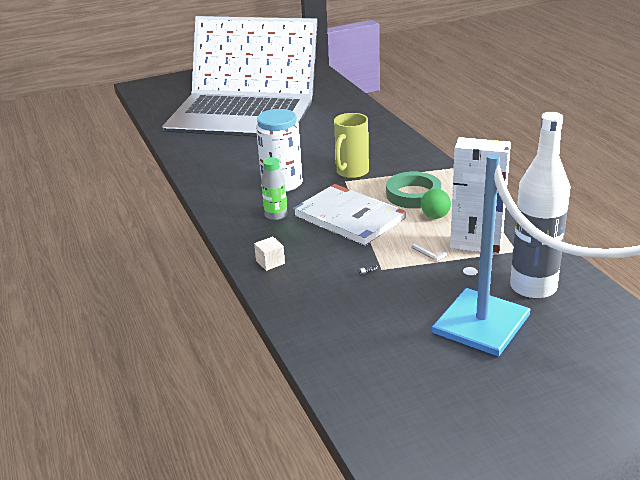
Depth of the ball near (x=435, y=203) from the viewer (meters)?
1.50 meters
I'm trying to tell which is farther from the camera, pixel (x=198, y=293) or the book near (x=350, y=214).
pixel (x=198, y=293)
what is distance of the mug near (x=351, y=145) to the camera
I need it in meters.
1.66 meters
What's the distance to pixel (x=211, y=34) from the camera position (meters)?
2.09 meters
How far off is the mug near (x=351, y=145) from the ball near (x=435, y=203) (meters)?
0.25 meters
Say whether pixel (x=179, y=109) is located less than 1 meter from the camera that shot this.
no
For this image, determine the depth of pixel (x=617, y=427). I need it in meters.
1.07 meters
